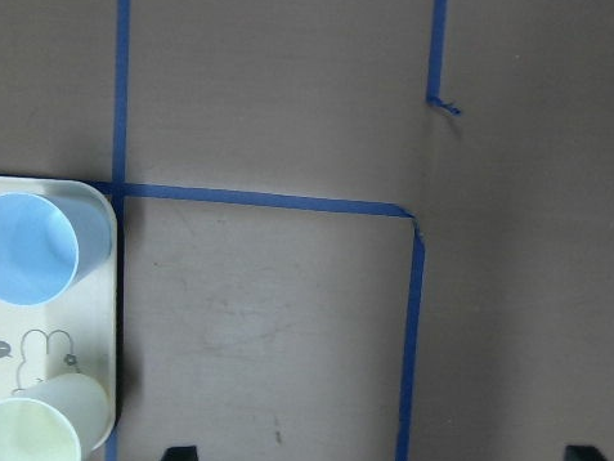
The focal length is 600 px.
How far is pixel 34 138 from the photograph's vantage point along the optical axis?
0.481m

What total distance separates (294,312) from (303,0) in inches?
9.47

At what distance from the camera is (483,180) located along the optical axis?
0.459 meters

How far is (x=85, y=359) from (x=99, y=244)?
111 millimetres

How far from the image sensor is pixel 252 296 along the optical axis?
481 millimetres

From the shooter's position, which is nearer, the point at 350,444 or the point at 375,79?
the point at 375,79

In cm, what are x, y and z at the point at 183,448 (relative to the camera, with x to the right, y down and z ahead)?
(-2.9, 5.1, 14.1)

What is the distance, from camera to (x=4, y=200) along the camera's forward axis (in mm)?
410

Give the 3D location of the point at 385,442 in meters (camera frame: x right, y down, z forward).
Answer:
(0.065, 0.174, 0.485)

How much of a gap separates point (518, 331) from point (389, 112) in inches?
7.94

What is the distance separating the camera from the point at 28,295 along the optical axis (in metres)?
0.425

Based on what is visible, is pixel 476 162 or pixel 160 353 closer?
pixel 476 162

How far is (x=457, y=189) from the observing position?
461 mm

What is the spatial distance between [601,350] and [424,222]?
17.8 centimetres

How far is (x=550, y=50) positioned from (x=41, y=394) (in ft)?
1.471

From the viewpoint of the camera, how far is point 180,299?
485mm

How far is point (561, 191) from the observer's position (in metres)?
0.455

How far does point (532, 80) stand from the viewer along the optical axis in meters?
0.449

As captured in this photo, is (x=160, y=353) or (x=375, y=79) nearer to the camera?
(x=375, y=79)

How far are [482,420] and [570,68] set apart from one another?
28.6cm

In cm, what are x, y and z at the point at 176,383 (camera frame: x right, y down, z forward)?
(-10.6, 12.5, 49.2)
